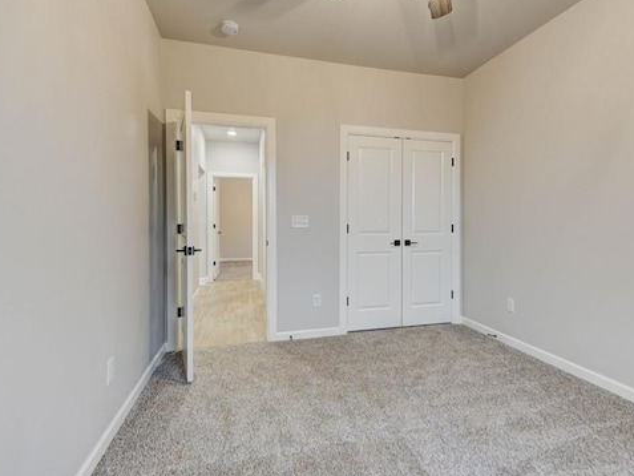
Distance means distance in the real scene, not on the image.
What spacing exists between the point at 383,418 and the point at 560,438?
0.91 metres

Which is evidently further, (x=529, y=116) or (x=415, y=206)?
(x=415, y=206)

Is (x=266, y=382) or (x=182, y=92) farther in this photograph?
(x=182, y=92)

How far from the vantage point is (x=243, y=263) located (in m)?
9.17

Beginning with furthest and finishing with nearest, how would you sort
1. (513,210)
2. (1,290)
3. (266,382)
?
1. (513,210)
2. (266,382)
3. (1,290)

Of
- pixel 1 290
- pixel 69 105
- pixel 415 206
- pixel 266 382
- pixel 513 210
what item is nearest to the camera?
pixel 1 290

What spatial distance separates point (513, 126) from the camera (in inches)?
117

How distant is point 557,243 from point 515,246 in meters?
0.44

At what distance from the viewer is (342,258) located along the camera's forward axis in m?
3.45

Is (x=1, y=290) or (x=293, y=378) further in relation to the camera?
(x=293, y=378)

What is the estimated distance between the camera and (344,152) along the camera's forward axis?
11.2 ft

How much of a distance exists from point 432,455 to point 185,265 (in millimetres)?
1930

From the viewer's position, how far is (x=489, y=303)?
3318mm

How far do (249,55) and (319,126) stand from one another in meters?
0.87

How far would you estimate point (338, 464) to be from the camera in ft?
5.37

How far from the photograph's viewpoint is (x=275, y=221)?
10.8ft

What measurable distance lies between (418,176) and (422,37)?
4.16 feet

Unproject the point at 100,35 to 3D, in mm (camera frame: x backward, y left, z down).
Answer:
(-1778, 1032, -975)

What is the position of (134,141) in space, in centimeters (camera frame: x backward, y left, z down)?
(-230, 112, -60)

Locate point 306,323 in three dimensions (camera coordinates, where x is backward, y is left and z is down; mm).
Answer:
(-3393, 87, 813)

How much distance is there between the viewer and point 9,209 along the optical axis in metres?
1.12

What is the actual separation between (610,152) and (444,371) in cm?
186

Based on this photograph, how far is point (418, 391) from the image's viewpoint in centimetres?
230
